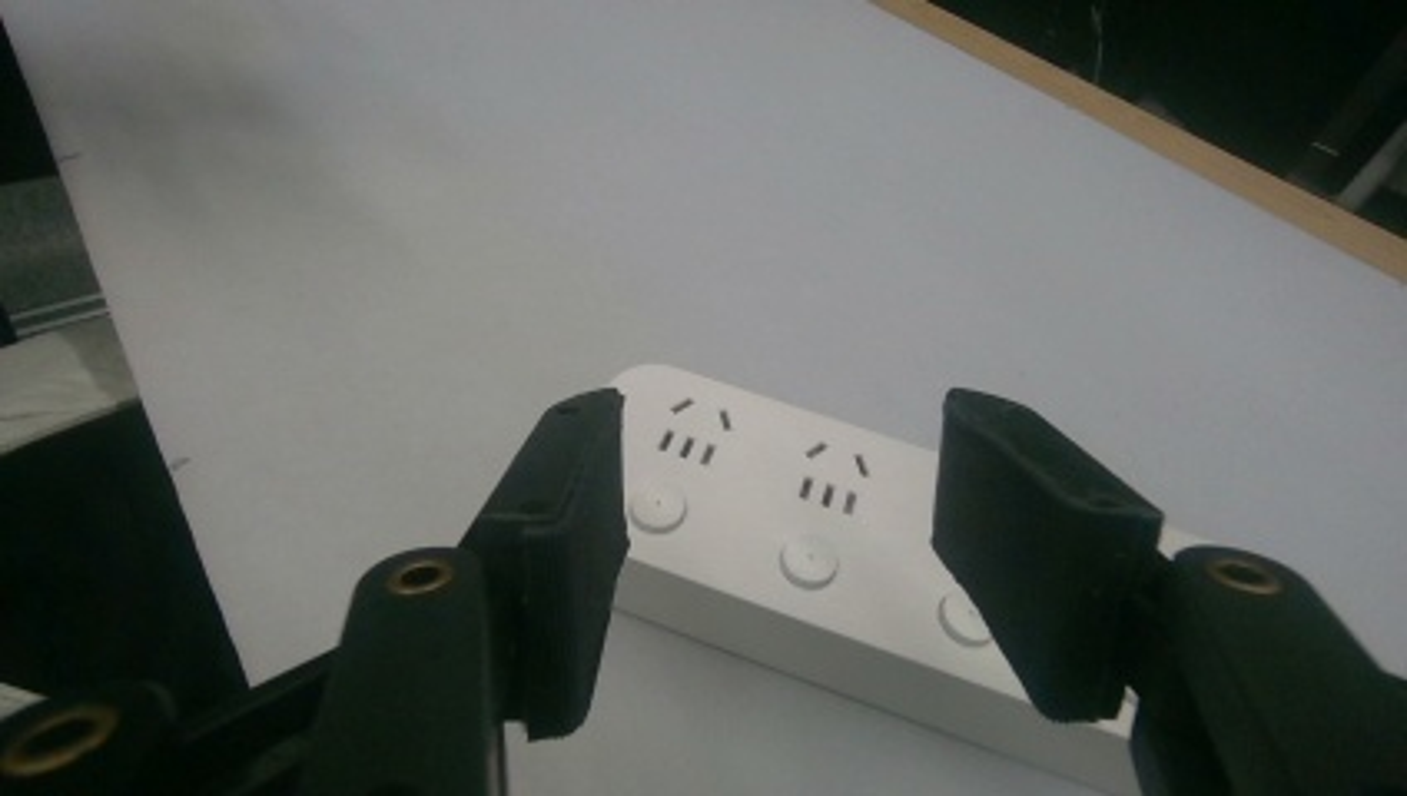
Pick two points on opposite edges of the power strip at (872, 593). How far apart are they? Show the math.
True size ≈ 7.2 cm
Endpoints: (836, 691), (926, 452)
Size in pixels = sqrt((926 - 836)^2 + (691 - 452)^2) = 255 px
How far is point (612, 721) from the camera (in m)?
0.185
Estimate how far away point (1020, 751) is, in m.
0.184
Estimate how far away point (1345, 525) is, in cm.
25.6
